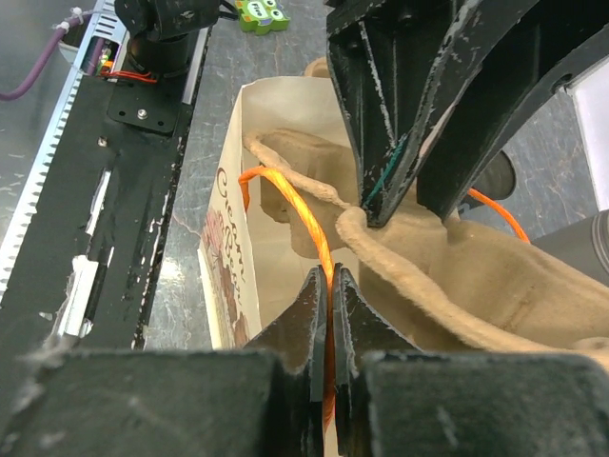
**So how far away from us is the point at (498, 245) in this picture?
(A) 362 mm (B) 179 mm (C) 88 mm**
B

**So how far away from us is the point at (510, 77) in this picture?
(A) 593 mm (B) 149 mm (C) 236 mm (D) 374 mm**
B

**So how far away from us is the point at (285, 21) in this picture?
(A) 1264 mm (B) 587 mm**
B

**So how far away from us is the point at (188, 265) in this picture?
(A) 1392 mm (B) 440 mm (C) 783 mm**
B

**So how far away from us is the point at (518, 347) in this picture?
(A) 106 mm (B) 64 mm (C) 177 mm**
A

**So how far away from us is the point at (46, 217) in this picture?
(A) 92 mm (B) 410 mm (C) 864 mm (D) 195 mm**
B

